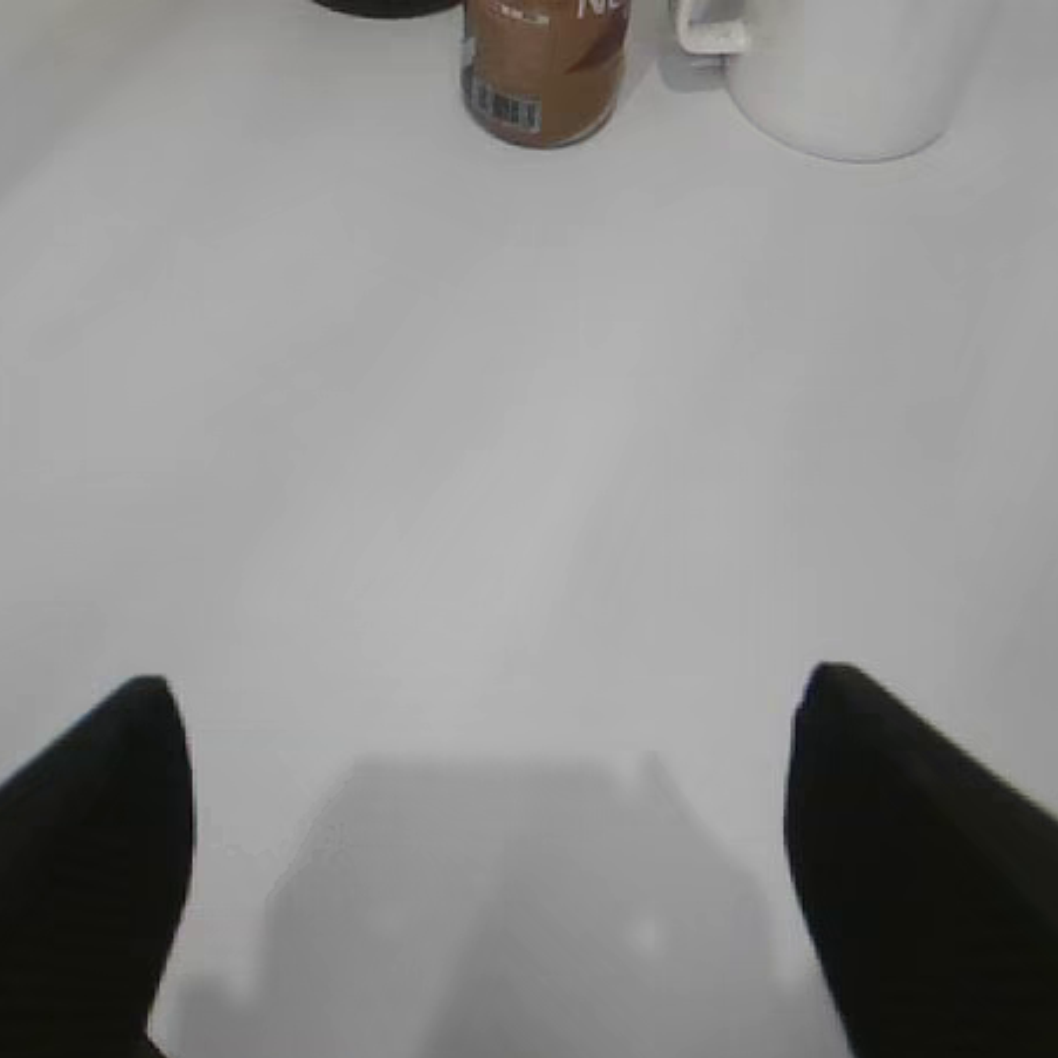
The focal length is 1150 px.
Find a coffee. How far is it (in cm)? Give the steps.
Location: (543, 59)
Opposite edges: (463, 73), (622, 73)
Apparent size = 622 − 463 = 159 px
Physical size ≈ 5.2 cm
Distance = focal length × physical size / apparent size = 1150 × 5.2 / 159 = 37.6 cm
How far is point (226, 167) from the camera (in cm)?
37.5
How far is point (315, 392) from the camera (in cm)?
32.6
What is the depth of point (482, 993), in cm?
24.3
